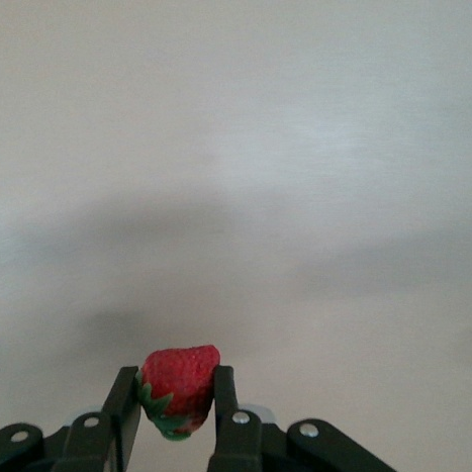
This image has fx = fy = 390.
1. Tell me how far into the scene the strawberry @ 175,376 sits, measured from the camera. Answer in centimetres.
Depth: 14.0 cm.
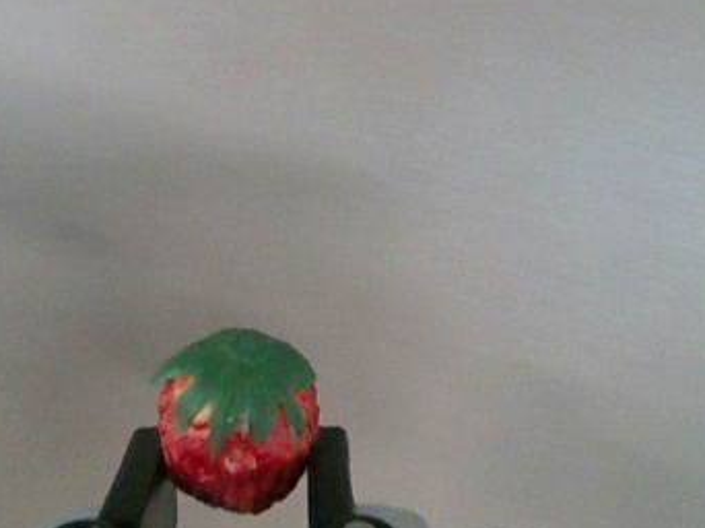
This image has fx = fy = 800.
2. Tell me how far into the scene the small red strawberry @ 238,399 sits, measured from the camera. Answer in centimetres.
Depth: 13.5 cm.
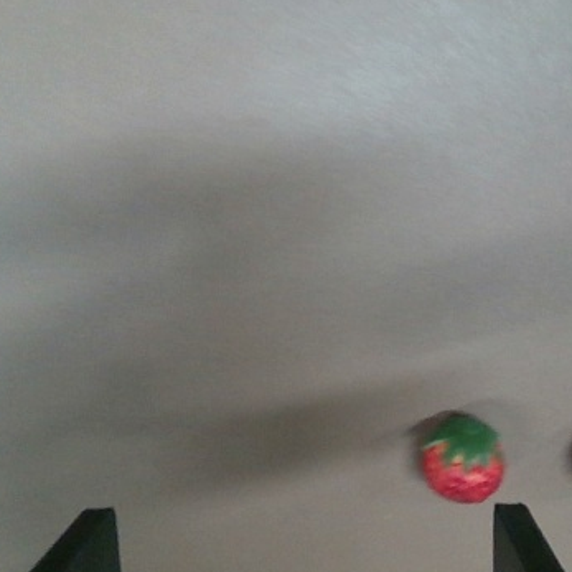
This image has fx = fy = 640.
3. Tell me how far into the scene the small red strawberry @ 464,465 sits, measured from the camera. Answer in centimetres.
Depth: 23.3 cm.
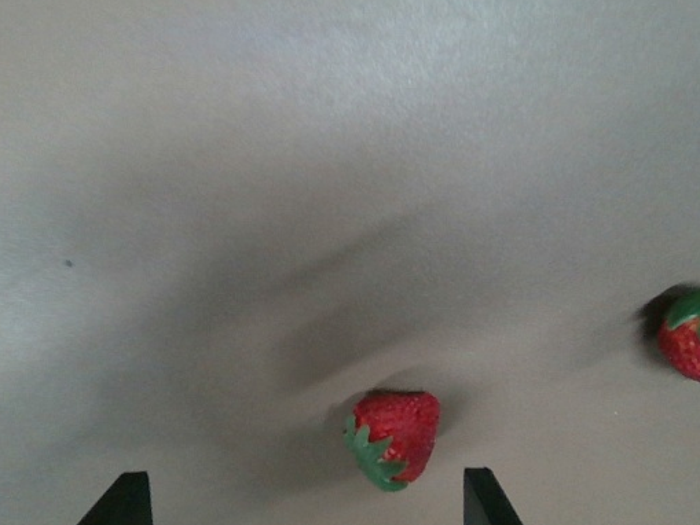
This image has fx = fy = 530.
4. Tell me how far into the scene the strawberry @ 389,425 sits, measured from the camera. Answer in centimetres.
Depth: 17.6 cm.
